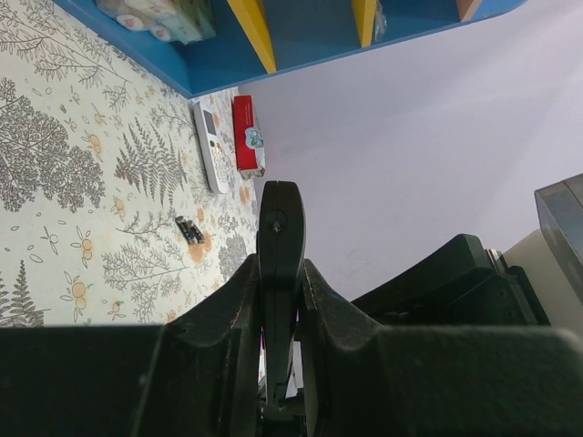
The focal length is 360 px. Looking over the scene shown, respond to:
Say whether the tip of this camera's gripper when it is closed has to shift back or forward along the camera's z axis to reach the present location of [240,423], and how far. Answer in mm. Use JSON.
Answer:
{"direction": "back", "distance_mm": 73}

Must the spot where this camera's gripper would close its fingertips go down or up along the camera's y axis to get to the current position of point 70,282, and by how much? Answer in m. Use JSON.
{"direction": "down", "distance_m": 0.026}

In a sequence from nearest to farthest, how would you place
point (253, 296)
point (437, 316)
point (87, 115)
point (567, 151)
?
point (253, 296) → point (437, 316) → point (87, 115) → point (567, 151)

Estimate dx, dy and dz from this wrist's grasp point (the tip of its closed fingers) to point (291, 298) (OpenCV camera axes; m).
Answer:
(0.003, 0.004, -0.046)

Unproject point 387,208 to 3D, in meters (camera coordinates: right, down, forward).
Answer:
(0.241, -0.032, 0.834)

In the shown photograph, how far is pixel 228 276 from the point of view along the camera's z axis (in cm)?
56.8

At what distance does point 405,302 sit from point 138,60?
391mm

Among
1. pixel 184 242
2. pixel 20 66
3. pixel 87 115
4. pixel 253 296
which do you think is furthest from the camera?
pixel 184 242

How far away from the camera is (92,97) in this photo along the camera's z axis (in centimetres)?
31.8

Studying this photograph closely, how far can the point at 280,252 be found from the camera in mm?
100

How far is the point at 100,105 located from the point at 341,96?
667 millimetres

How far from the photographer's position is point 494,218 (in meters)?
0.781

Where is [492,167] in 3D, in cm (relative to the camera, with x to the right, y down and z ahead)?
(46.4, -12.2, 79.0)

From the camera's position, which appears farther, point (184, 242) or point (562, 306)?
point (184, 242)

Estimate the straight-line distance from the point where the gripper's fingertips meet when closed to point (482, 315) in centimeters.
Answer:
10.3

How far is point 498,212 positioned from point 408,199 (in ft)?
0.633

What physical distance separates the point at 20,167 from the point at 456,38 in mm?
924

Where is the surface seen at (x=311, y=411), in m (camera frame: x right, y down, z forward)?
(0.005, 0.036, 0.068)

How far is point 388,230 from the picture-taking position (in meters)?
0.829

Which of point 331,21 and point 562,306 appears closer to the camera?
point 562,306

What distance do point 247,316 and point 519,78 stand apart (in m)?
0.953

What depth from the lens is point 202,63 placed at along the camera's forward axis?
1.725 feet

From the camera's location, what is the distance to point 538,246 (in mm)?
162

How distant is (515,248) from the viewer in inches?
6.84

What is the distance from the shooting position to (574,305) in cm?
14.3

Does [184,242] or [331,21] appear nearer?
[184,242]

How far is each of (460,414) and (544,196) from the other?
0.135m
